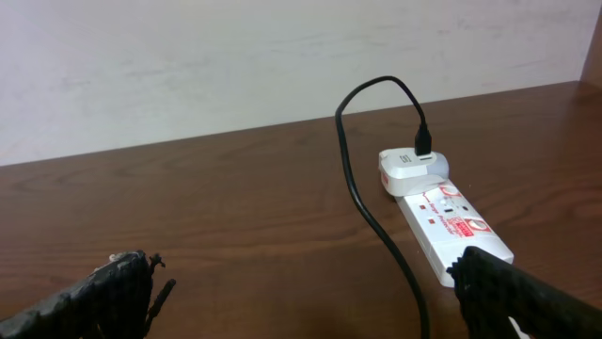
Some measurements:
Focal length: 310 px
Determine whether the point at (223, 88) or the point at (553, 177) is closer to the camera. The point at (553, 177).
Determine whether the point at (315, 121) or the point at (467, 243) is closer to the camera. The point at (467, 243).
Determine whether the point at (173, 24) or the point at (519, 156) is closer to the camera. The point at (519, 156).
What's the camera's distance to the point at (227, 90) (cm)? 58.7 centimeters.
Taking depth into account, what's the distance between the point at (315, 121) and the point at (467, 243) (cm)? 40.3 centimeters.
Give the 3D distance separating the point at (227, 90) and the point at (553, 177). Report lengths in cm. 52.4 centimeters.
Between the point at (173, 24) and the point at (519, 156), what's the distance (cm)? 57.8 centimeters.
